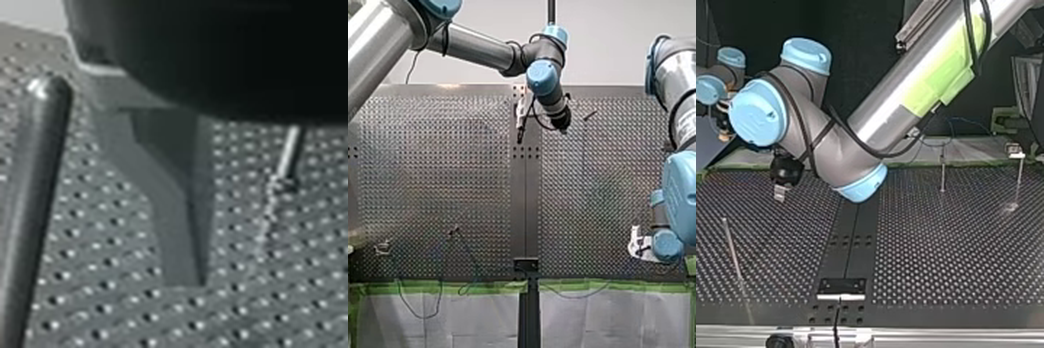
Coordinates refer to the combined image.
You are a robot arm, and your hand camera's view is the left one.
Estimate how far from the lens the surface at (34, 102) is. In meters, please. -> 0.265 m from the camera.
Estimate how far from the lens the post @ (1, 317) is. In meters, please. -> 0.290 m from the camera.
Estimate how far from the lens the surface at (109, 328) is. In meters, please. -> 0.459 m from the camera.
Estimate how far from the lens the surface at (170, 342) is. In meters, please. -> 0.459 m from the camera.
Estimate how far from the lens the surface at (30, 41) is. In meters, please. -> 0.740 m from the camera.
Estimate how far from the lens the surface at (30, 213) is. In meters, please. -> 0.277 m from the camera.
